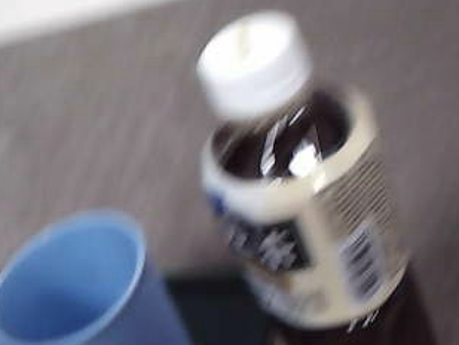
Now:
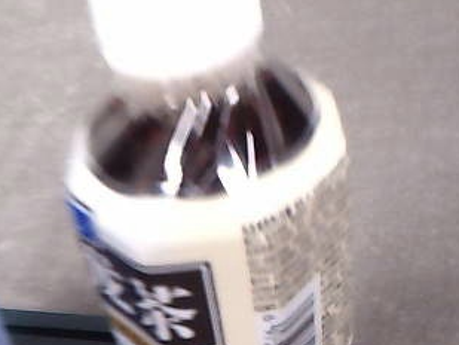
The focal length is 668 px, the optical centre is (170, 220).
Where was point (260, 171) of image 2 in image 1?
[323, 156]
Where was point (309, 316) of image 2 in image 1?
[370, 239]
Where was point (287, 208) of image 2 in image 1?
[343, 175]
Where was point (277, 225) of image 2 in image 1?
[338, 186]
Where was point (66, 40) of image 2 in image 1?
[161, 52]
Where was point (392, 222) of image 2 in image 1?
[457, 170]
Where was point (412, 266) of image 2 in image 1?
out of view
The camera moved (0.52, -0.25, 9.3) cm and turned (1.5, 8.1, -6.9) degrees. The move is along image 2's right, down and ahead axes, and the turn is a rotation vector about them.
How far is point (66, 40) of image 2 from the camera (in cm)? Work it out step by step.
In image 1: (161, 52)
Lens distortion: small
With the camera's turn undone = (161, 52) rotated by (-1.5, -8.1, 6.9) degrees = (86, 63)
Parallax in y = 63 − 40 = 23 px
Pixels from centre = 63 − 220 = -157 px
Depth = (focal length × move down − pixels from centre × move ahead) ÷ parallax = (668 × (-0.25) − (-157) × 9.3) ÷ 23 = (-167 − (-1460.1)) ÷ 23 = 1293.1 ÷ 23 = 56.2 cm
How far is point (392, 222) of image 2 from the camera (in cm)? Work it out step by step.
In image 1: (457, 170)
Lens distortion: small
With the camera's turn undone = (457, 170) rotated by (-1.5, -8.1, 6.9) degrees = (353, 217)
Parallax in x = 353 − 392 = -39 px
Pixels from centre = 353 − 170 = 183 px
Depth = (focal length × move right − pixels from centre × move ahead) ÷ parallax = (668 × 0.52 − 183 × 9.3) ÷ (-39) = (347.36 − 1701.9) ÷ (-39) = -1354.54 ÷ (-39) = 34.7 cm
